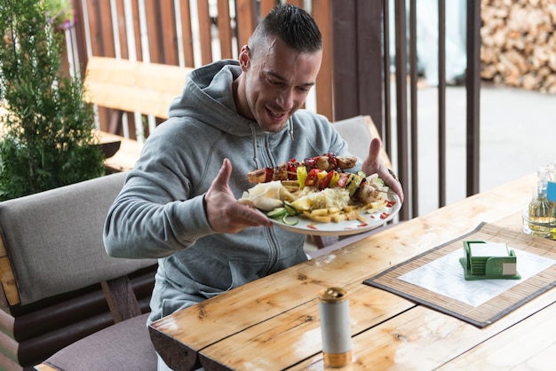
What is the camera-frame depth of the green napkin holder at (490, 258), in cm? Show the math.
Edges: (459, 260), (517, 258)
Physical size parallel to the image plane: about 13.2 cm
Size in the image = sqrt((517 - 459)^2 + (260 - 258)^2) = 58 px
Focal length: about 700 px
Depth = focal length * physical size / size in the image = 700 * 13.2 / 58 = 159.3 cm
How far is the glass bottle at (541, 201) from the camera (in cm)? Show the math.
Edges: (542, 166), (541, 236)
Physical size parallel to the image plane: about 18.9 cm
Size in the image = sqrt((542 - 541)^2 + (236 - 166)^2) = 70 px
Depth = focal length * physical size / size in the image = 700 * 18.9 / 70 = 189.0 cm
